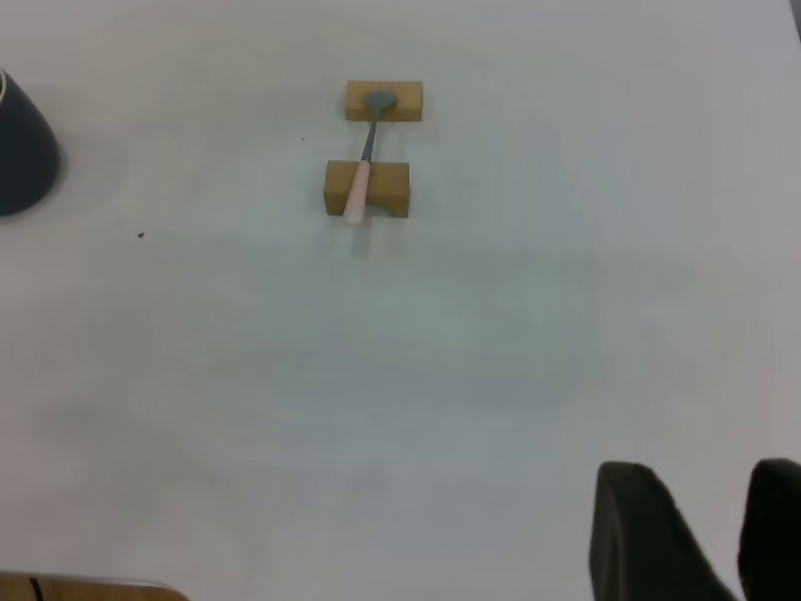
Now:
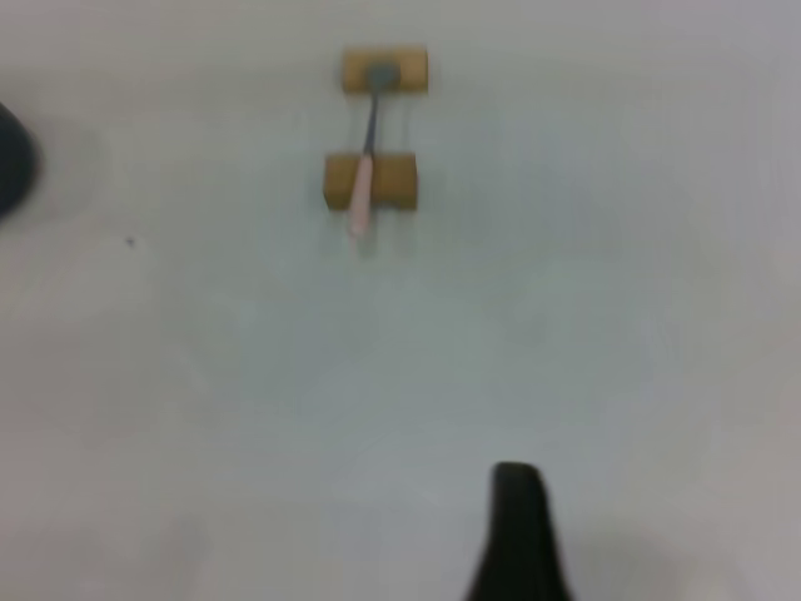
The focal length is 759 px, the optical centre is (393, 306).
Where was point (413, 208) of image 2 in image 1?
[405, 216]
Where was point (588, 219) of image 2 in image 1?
[566, 229]
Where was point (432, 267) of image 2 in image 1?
[421, 264]
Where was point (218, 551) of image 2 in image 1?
[202, 511]
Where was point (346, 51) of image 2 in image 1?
[350, 85]
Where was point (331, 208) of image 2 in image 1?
[328, 212]
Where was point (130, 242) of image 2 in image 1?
[141, 235]
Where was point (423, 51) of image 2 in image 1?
[419, 85]
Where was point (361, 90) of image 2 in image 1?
[361, 116]
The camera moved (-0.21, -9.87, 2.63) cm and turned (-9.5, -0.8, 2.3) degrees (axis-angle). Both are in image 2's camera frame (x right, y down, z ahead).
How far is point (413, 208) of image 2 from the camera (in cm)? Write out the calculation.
Same point in image 1: (405, 216)
Lens distortion: small
Corrected for the turn = (405, 216) rotated by (9.5, 0.8, -2.3) degrees = (410, 84)
Shift in y = 84 - 208 = -124 px
Pixels from centre = 84 - 306 = -222 px
Depth = (focal length × move down - pixels from centre × move ahead) / shift = (759 × (-9.87) - (-222) × 2.63) / (-124) = (-7491.33 - (-583.86)) / (-124) = -6907.47 / (-124) = 55.7 cm
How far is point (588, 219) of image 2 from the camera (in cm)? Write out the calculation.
Same point in image 1: (566, 229)
Lens distortion: small
Corrected for the turn = (566, 229) rotated by (9.5, 0.8, -2.3) degrees = (577, 91)
Shift in y = 91 - 219 = -128 px
Pixels from centre = 91 - 306 = -215 px
Depth = (focal length × move down - pixels from centre × move ahead) / shift = (759 × (-9.87) - (-215) × 2.63) / (-128) = (-7491.33 - (-565.45)) / (-128) = -6925.88 / (-128) = 54.1 cm
